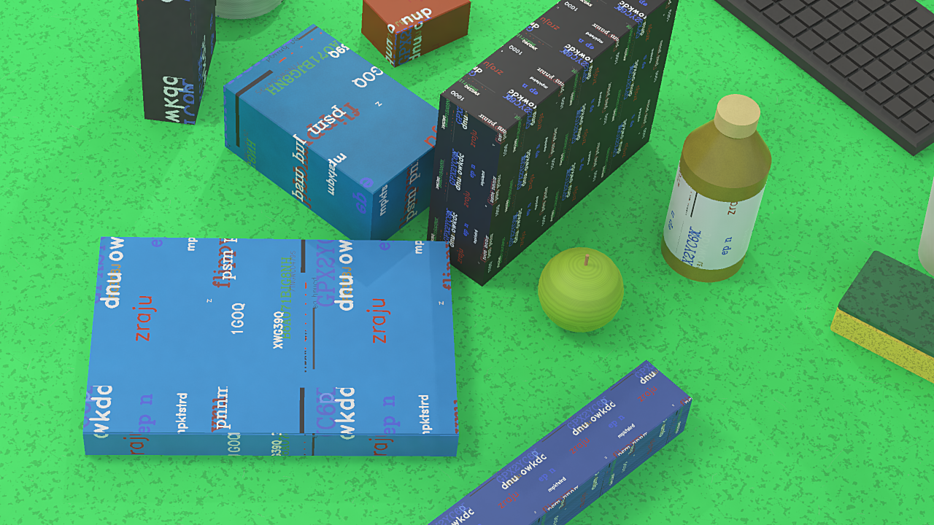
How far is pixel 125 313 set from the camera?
1385mm

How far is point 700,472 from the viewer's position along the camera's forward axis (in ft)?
4.49

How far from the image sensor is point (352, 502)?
133.0 cm

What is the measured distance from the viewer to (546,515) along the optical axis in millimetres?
1294

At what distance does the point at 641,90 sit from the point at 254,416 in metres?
0.39

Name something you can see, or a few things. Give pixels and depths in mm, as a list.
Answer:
- book (271, 348): 1375 mm
- box (334, 135): 1450 mm

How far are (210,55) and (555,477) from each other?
48.1cm

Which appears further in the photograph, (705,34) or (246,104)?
(705,34)

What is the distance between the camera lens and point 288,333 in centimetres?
138.4

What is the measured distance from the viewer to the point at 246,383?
135.5 centimetres

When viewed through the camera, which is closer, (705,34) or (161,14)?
(161,14)

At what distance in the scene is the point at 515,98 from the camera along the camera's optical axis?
1.35m

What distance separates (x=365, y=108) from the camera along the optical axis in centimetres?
147.0

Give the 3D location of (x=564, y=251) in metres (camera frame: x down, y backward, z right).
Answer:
(-0.008, -1.420, 0.069)

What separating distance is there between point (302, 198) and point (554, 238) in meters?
0.19

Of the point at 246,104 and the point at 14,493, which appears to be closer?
the point at 14,493

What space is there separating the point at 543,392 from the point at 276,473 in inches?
7.77

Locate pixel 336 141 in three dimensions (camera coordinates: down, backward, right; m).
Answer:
(-0.088, -1.447, -0.095)
